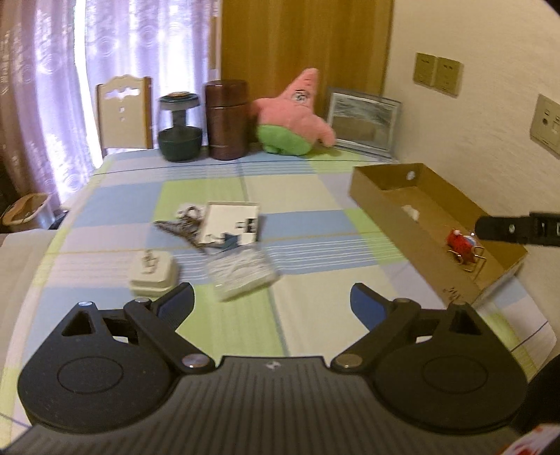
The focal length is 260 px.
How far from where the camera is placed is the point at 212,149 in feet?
2.049

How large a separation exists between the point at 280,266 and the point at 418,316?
11.31 inches

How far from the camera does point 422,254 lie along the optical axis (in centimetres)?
34.0

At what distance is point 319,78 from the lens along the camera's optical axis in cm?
65.6

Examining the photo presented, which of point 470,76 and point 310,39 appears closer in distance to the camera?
point 470,76

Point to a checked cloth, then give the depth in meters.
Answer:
(298,210), 0.473 meters

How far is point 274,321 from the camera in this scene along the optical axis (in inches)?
11.53

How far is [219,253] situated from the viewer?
0.344m

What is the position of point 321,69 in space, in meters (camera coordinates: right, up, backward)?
(0.137, 0.429, -0.640)

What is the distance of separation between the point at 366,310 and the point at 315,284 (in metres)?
0.227

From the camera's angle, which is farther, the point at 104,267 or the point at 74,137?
the point at 74,137

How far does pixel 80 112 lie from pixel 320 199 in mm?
1534

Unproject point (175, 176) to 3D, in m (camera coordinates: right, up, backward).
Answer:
(-0.217, 0.104, -0.557)

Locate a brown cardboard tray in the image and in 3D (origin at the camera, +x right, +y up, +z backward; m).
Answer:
[385,207], at (0.189, 0.025, -0.410)

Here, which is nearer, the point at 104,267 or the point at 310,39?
the point at 104,267

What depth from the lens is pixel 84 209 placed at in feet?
1.433

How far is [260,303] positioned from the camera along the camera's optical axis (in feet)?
1.025

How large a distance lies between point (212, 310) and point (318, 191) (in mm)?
335

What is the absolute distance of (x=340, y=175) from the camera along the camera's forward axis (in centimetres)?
59.6
